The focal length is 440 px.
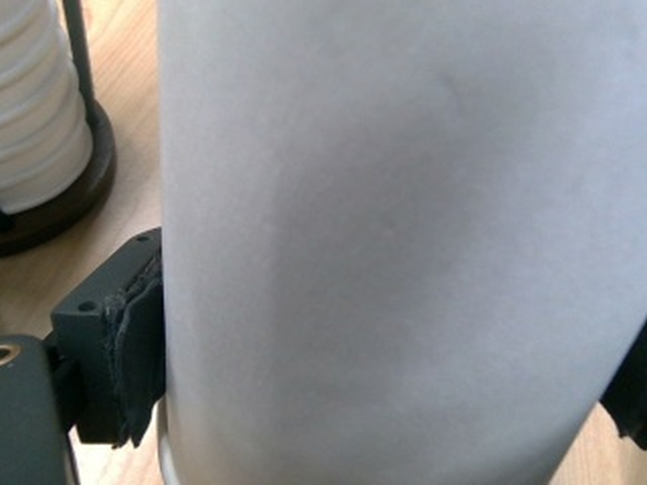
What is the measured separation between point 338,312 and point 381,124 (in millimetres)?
22

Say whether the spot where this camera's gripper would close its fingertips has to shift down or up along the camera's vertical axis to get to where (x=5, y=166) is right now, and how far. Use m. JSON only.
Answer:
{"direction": "up", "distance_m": 0.029}

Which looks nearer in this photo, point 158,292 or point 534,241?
point 534,241

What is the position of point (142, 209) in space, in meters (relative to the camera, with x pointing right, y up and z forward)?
(-0.084, 0.015, 0.201)

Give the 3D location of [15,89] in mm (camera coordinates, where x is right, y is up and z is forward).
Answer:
(-100, 50, 140)

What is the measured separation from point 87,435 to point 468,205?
64mm

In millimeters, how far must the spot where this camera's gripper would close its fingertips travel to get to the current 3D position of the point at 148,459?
106

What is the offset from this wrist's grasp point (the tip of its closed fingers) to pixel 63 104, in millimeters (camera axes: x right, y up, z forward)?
(-108, 55, 54)

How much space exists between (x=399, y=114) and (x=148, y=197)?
188 mm

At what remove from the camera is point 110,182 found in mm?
204

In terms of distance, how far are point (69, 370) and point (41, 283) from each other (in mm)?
135

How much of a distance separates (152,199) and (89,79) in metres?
0.06

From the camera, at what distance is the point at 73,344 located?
0.06 meters

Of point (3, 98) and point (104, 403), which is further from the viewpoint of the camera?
point (3, 98)

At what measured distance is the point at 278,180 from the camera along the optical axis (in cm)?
4.5

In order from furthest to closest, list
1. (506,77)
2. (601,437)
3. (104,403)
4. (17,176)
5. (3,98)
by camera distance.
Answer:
1. (601,437)
2. (17,176)
3. (3,98)
4. (104,403)
5. (506,77)

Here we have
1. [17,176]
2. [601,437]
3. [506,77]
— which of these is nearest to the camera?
[506,77]

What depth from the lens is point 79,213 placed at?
18.7 cm

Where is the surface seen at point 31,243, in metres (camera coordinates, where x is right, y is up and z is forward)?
(-0.119, 0.000, 0.176)

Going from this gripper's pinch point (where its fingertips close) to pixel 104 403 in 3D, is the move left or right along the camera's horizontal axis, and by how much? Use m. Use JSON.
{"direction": "left", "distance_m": 0.040}

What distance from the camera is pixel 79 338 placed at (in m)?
0.06

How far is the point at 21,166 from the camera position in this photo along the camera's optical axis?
6.27 inches

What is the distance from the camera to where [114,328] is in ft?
0.21

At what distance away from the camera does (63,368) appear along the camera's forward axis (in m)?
0.06

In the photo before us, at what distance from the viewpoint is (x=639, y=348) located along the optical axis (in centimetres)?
6.9

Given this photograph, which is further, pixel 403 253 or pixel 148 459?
pixel 148 459

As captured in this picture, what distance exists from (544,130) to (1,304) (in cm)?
19.3
